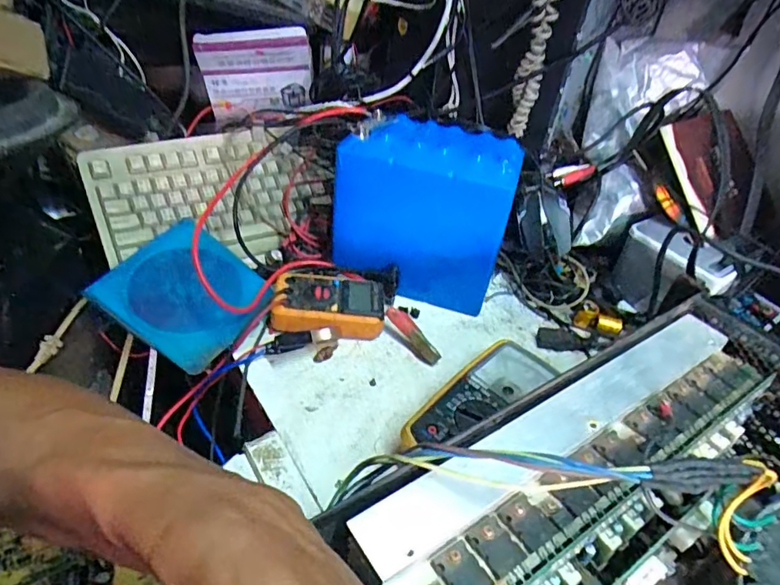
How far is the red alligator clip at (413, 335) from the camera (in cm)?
52.7
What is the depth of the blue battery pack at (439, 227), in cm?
58.0
